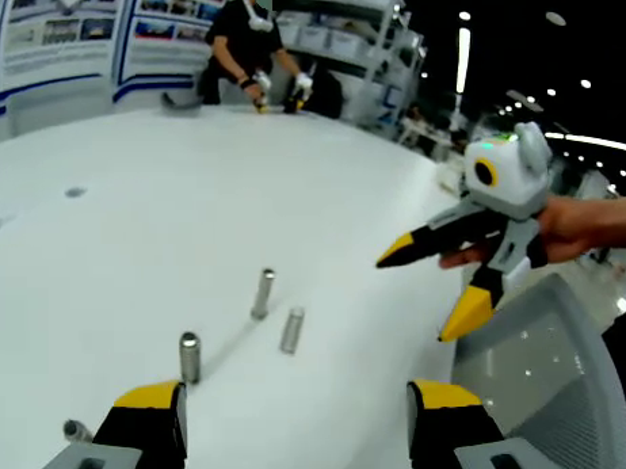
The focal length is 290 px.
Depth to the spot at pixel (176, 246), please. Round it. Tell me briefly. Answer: In camera coordinates, the spot at pixel (176, 246) has a depth of 33 cm.
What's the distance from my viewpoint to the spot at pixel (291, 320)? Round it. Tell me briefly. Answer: The estimated depth of the spot at pixel (291, 320) from the camera is 28 cm.
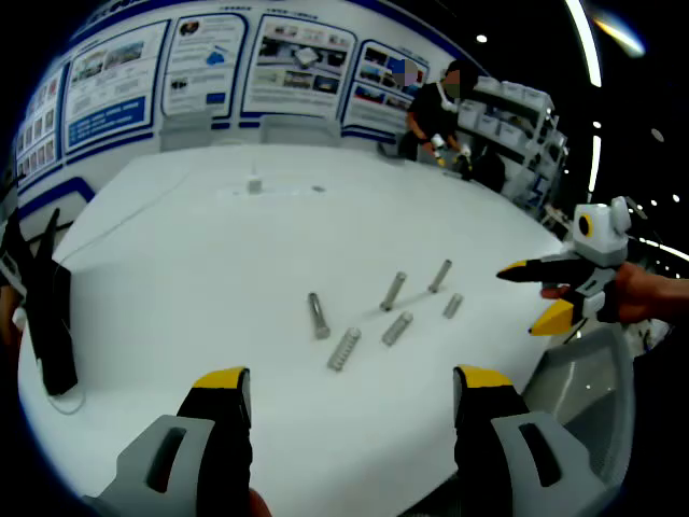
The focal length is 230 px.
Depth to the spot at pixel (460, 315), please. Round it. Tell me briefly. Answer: In camera coordinates, the spot at pixel (460, 315) has a depth of 31 cm.
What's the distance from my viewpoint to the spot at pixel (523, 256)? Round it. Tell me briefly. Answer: The estimated depth of the spot at pixel (523, 256) from the camera is 59 cm.
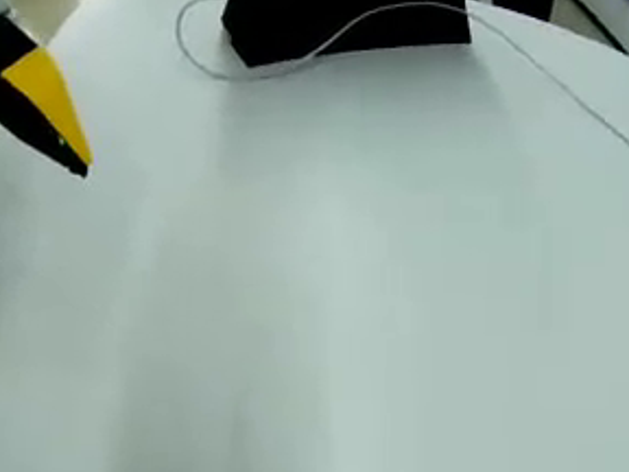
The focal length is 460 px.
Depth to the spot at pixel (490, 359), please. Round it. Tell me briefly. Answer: In camera coordinates, the spot at pixel (490, 359) has a depth of 22 cm.
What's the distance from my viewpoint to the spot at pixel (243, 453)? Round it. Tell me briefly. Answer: The estimated depth of the spot at pixel (243, 453) from the camera is 18 cm.
